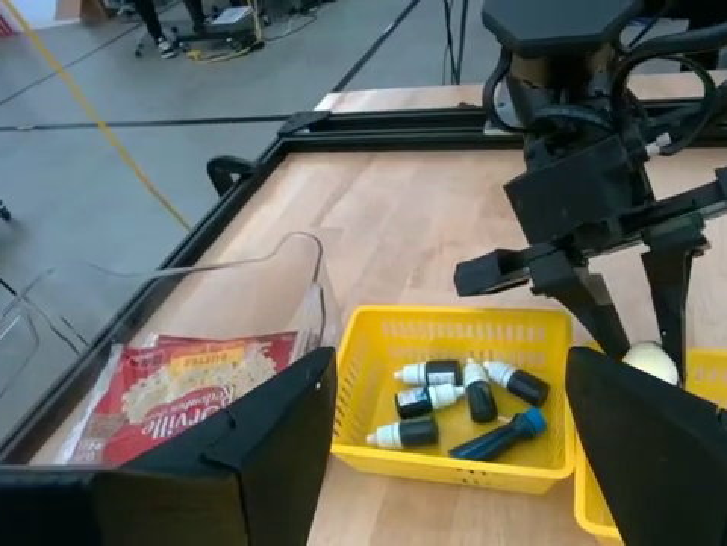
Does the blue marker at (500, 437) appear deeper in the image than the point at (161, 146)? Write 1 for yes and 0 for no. 0
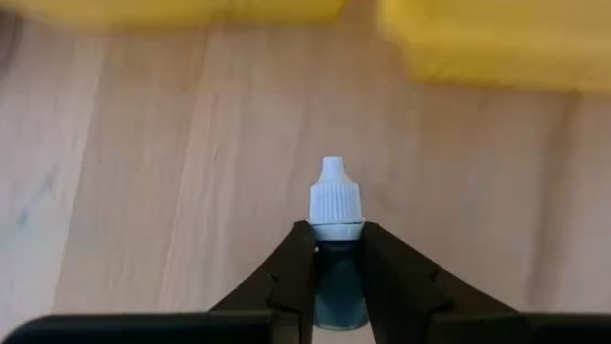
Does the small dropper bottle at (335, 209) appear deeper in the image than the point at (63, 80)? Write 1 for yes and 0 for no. 0
